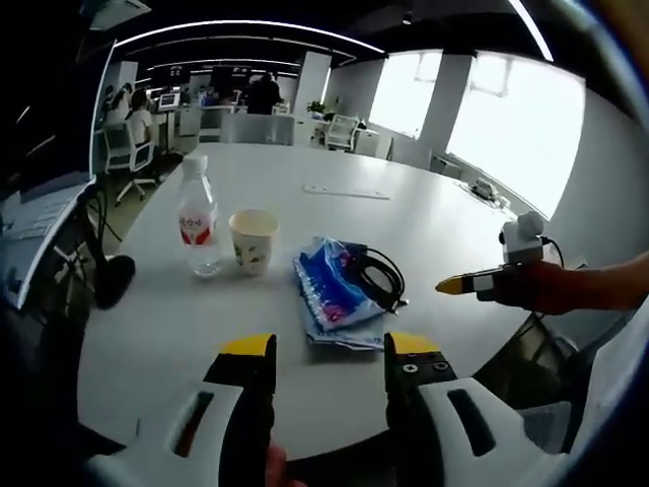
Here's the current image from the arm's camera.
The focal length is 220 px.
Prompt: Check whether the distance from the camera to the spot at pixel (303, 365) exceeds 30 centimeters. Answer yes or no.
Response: No

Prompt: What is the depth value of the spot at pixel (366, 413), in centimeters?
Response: I'd say 17.7 centimeters.

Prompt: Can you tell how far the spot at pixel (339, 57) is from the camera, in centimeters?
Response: Depth: 445.1 centimeters.

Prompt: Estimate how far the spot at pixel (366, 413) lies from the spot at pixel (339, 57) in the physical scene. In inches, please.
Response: I get 274.0 inches.

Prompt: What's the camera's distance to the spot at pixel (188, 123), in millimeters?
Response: 3565 millimeters.

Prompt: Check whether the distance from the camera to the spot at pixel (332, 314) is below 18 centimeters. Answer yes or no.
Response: No

